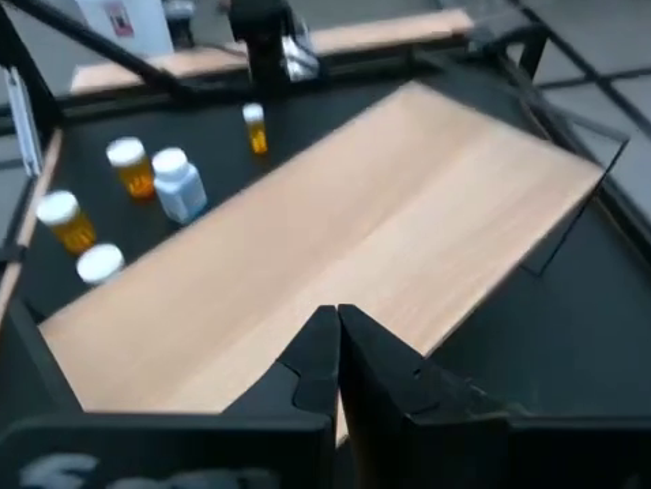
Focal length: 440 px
Prompt: If the gripper and the white-capped bottle seen at (179, 188) were listed in the camera's left-to-right order, would the white-capped bottle seen at (179, 188) come last?
Response: No.

Prompt: After a horizontal flip of this photo, the white cap seen at (101, 262) would be on which side of the gripper: left or right?
Response: Right.

